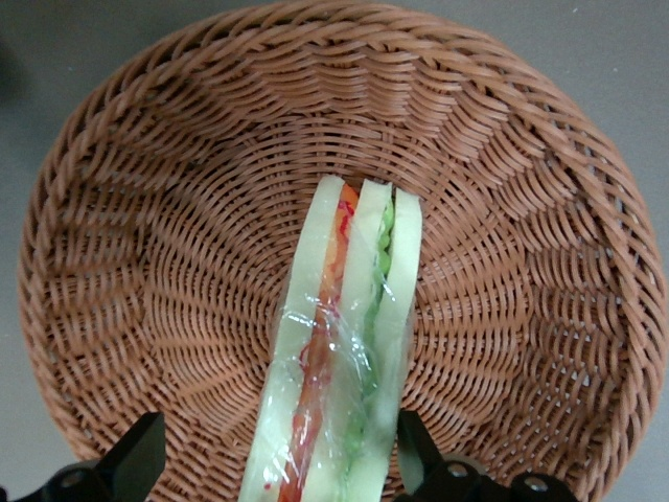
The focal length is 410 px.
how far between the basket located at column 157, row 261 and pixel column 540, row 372 Somewhere around 214 mm.
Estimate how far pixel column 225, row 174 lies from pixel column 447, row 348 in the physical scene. My estimate is 149 mm.
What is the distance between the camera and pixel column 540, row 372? It's roughly 208 mm from the lens.
